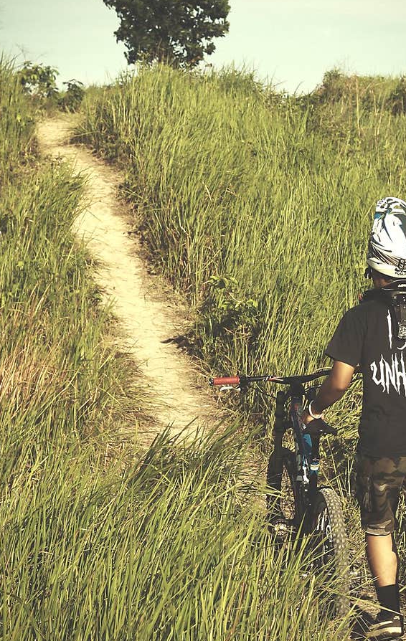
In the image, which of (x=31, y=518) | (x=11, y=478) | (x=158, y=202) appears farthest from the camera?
(x=158, y=202)

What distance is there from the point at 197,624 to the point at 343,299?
12.9ft

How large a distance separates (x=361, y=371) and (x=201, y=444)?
1.21 meters

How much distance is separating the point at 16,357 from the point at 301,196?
4.05 m

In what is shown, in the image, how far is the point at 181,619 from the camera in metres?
2.21

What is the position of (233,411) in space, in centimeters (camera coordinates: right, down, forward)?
(25, 73, 546)

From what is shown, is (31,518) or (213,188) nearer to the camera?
(31,518)

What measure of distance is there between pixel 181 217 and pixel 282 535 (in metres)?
4.54

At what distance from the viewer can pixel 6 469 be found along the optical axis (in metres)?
3.52

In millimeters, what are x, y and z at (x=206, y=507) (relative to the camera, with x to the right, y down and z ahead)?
(16, 893, 3250)

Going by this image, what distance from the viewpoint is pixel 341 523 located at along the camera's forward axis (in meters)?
3.12

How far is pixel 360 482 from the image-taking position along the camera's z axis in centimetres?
328

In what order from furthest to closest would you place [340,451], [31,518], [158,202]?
1. [158,202]
2. [340,451]
3. [31,518]

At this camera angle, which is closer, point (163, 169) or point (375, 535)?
point (375, 535)

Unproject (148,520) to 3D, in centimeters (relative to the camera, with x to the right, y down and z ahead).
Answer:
(-24, 89, 305)

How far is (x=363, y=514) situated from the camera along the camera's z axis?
3.29 meters

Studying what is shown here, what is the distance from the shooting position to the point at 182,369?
6.22 metres

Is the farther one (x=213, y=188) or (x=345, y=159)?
(x=345, y=159)

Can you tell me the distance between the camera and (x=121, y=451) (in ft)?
13.7

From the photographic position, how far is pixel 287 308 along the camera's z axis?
5.62 meters

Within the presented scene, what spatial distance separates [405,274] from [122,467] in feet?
5.95

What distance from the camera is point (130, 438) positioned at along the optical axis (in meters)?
4.68

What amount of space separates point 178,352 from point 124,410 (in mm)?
1521
